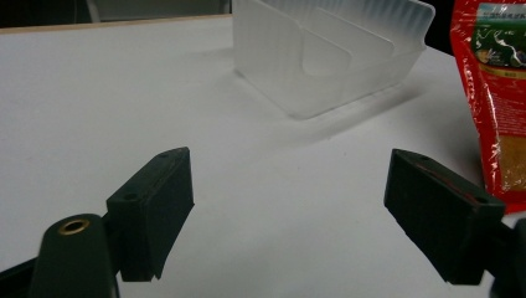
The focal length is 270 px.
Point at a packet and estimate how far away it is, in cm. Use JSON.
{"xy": [488, 22], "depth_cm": 25.3}
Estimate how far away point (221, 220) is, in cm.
18.1
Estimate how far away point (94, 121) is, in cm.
23.5
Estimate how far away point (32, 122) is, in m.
0.223
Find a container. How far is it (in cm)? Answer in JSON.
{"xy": [324, 51], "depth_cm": 27.9}
